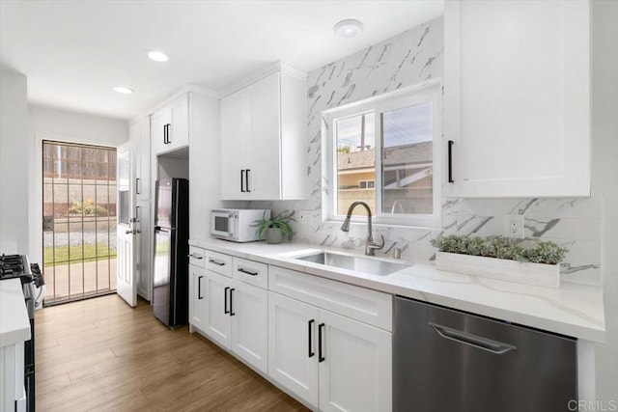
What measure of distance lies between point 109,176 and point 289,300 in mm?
3798

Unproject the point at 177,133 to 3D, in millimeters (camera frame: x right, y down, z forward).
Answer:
(-1370, -753, 3078)

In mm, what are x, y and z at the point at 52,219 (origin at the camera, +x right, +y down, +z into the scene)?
(-3280, 173, 3787)

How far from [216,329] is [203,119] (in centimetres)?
199

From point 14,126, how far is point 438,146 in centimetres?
348

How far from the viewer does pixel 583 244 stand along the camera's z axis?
1.36 metres

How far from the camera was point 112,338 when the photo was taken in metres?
2.77

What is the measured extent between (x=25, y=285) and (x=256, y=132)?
6.04 ft

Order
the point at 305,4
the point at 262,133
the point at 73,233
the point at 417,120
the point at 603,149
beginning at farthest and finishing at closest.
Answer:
1. the point at 73,233
2. the point at 262,133
3. the point at 417,120
4. the point at 305,4
5. the point at 603,149

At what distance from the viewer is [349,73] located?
232cm

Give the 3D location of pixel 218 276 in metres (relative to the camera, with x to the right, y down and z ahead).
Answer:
(-0.75, 0.59, 2.46)

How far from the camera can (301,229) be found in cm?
272

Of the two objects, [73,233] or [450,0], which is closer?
[450,0]

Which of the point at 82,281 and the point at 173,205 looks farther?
the point at 82,281

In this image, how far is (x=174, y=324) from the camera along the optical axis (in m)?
2.95

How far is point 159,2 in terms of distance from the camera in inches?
66.1

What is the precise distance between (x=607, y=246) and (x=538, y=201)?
0.32m

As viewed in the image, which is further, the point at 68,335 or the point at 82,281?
the point at 82,281

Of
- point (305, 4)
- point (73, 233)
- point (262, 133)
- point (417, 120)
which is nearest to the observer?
point (305, 4)

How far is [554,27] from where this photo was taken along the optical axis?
118 centimetres

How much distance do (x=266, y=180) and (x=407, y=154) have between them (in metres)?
1.17

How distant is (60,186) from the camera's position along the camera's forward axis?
12.6ft

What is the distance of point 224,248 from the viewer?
7.84ft
